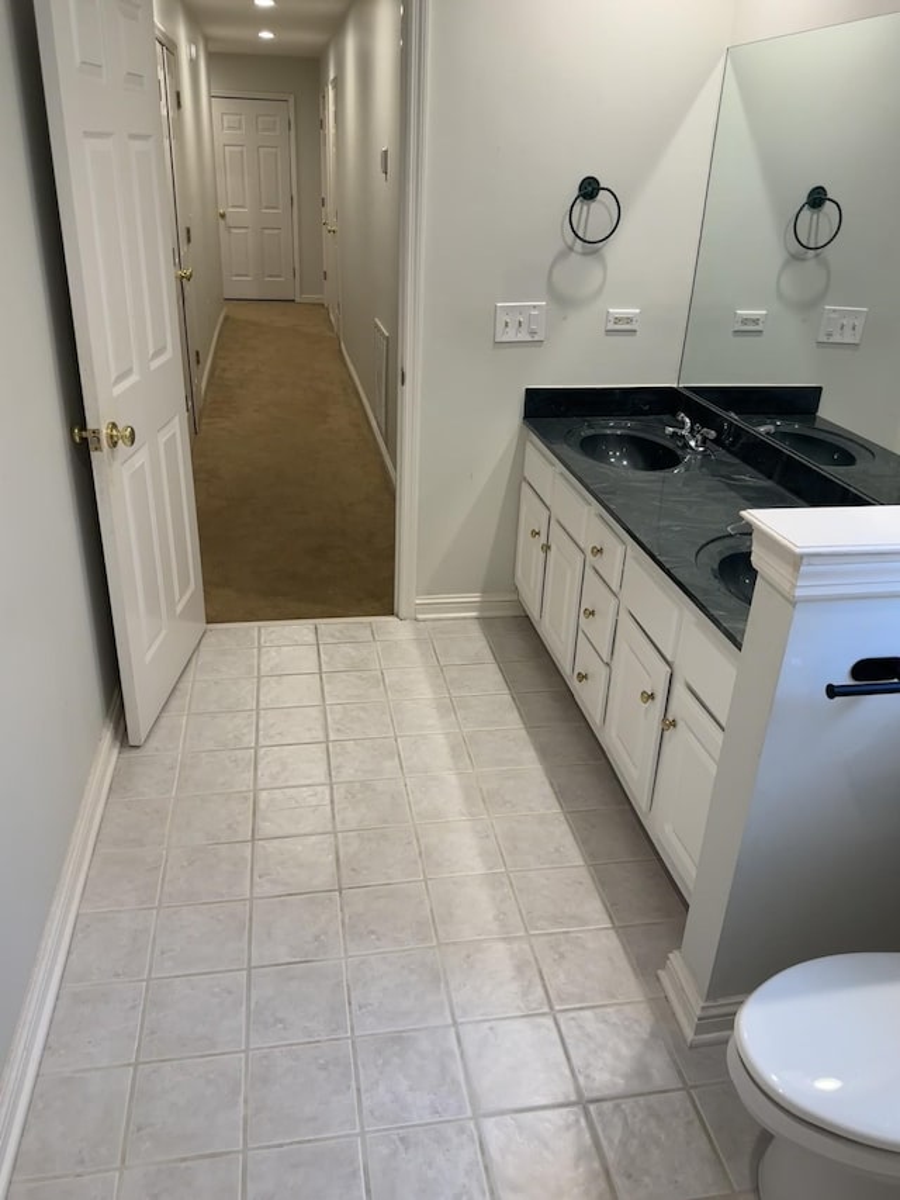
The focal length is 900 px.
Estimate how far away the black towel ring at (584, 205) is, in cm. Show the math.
Edges: (593, 175), (593, 249)
True span ≈ 23.3 cm
Span in the image = 249 - 175 = 74 px
Distance from the camera = focal length * true span / span in the image = 900 * 23.3 / 74 = 283.4 cm
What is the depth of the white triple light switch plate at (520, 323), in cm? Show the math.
Edges: (493, 322), (546, 322)
True span ≈ 17.5 cm
Span in the image = 546 - 493 = 53 px
Distance from the camera = focal length * true span / span in the image = 900 * 17.5 / 53 = 297.2 cm
